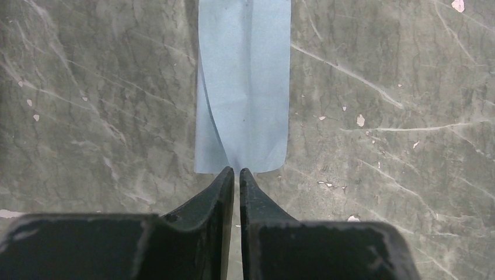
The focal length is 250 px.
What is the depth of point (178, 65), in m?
0.173
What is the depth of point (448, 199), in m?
0.192
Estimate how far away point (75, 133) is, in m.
0.174
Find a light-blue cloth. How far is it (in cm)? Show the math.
Location: (244, 25)
Edge pixels: (198, 85), (288, 87)
Size in pixels = √((288 - 198)² + (87 - 85)²) = 90 px
Actual size ≈ 6.3 cm
Depth = focal length × actual size / size in pixels = 250 × 6.3 / 90 = 17.5 cm
